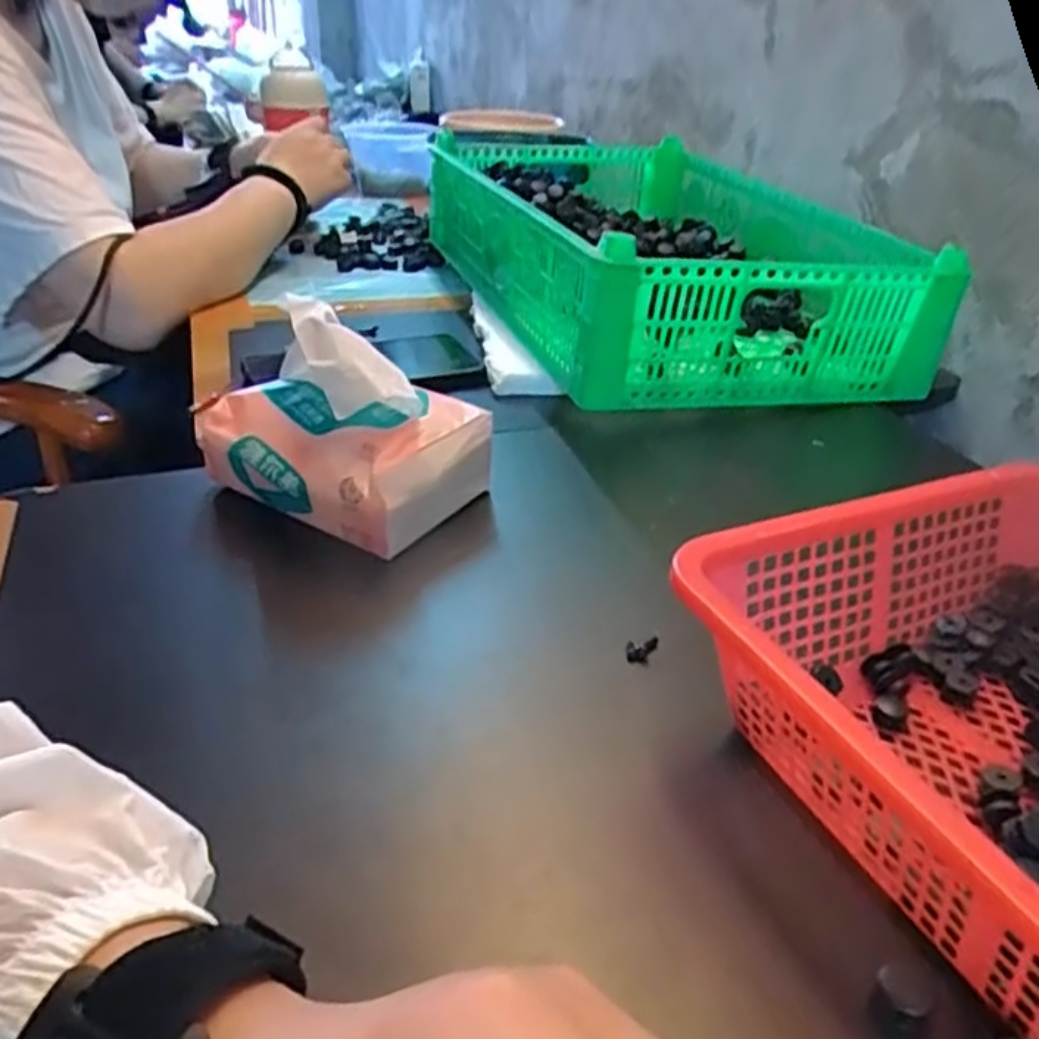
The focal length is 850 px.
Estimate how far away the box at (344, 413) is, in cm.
46.9
